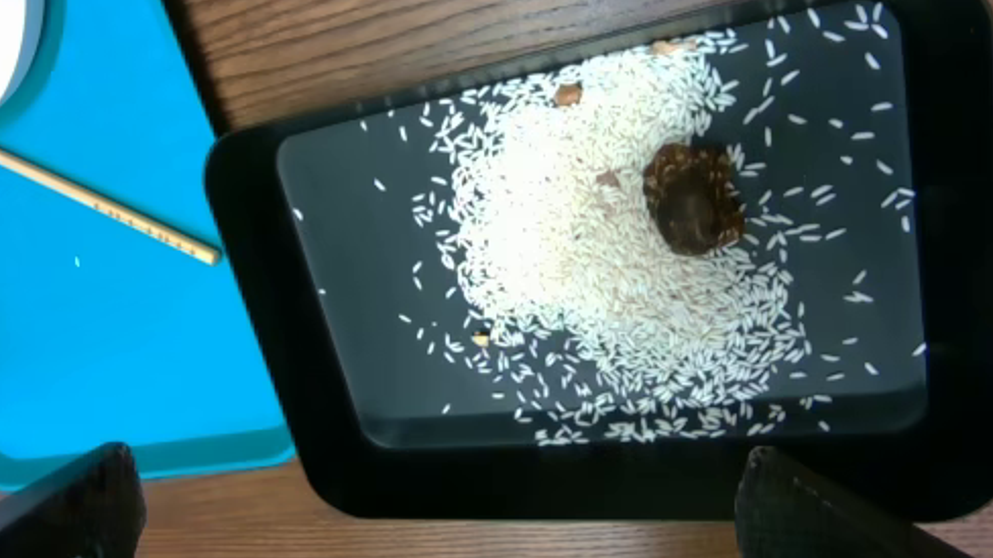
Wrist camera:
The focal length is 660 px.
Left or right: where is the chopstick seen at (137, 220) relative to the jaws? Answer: left
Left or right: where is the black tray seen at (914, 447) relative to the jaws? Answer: right
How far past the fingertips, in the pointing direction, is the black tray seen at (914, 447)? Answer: 0.124 metres
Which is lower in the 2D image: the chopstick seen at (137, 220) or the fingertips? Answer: the fingertips
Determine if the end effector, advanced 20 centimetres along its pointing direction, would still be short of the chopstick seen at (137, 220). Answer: yes
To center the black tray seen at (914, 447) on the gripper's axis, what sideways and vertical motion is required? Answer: 0.182 metres to the right / 0.104 metres down
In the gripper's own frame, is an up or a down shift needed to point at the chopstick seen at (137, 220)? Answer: down
